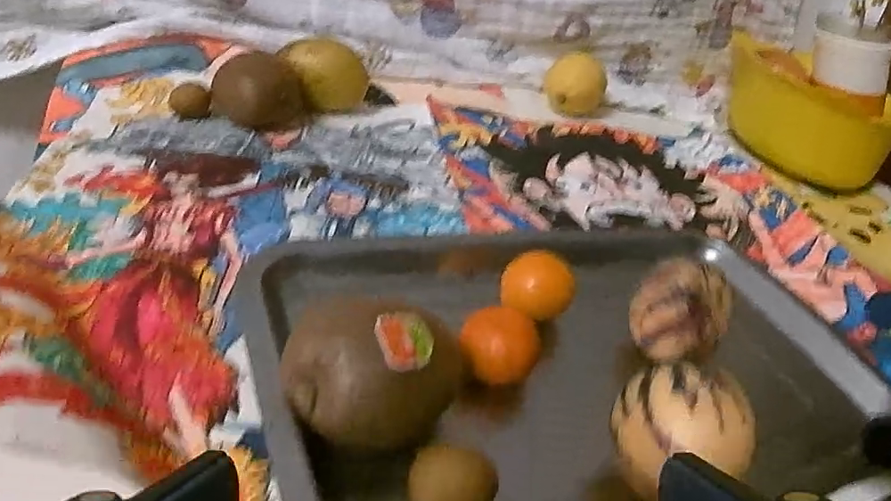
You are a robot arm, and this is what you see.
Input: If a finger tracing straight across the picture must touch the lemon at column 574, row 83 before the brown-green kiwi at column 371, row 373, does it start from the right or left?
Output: Right.
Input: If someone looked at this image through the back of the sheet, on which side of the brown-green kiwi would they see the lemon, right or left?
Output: Left.
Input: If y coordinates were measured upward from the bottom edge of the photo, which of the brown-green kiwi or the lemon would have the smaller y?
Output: The brown-green kiwi.
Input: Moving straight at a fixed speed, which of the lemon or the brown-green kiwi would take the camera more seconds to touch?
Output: The lemon.
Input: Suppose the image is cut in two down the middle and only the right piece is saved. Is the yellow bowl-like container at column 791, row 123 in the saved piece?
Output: Yes.
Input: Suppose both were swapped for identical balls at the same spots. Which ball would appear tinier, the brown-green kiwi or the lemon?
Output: The lemon.
